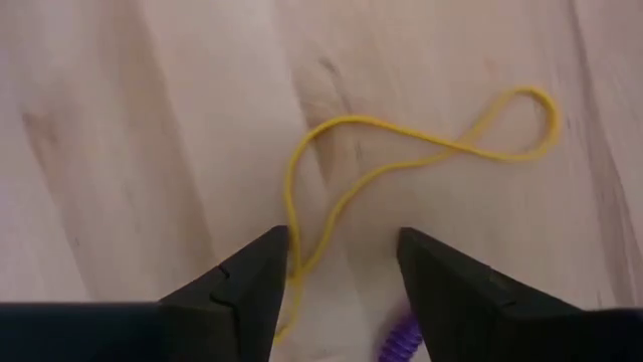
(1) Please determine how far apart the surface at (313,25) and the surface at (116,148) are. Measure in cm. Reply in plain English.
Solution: Measured point to point, the surface at (313,25) and the surface at (116,148) are 7.4 centimeters apart.
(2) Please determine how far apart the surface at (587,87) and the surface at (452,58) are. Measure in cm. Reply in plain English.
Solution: Measured point to point, the surface at (587,87) and the surface at (452,58) are 4.2 centimeters apart.
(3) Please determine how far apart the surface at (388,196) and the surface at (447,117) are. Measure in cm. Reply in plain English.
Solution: Measured point to point, the surface at (388,196) and the surface at (447,117) are 3.0 centimeters apart.
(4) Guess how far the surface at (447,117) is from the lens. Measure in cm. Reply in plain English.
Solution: The picture puts the surface at (447,117) at a depth of 10.0 centimeters.
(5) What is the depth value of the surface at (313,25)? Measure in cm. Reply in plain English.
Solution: The distance from the camera to the surface at (313,25) comes out to 9.8 centimeters.
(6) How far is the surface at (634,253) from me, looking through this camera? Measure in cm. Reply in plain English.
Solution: The camera is separated from the surface at (634,253) by 10.1 centimeters.
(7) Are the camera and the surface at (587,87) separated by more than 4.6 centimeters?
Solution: yep
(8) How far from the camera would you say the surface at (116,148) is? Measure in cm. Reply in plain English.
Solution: Along the camera's viewing axis, the surface at (116,148) is 10.4 centimeters out.
